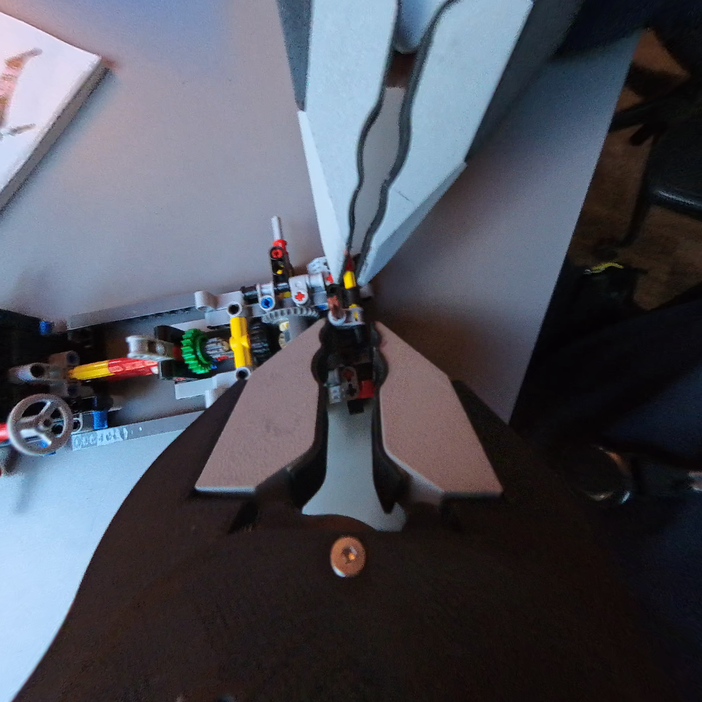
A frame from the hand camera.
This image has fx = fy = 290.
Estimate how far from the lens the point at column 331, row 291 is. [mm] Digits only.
139

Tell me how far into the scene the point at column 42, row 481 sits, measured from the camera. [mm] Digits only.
157

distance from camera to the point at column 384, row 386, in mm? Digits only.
93

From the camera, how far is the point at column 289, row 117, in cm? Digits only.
19.0

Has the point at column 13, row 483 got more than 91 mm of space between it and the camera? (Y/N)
Y

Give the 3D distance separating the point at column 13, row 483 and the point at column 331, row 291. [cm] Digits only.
19.9

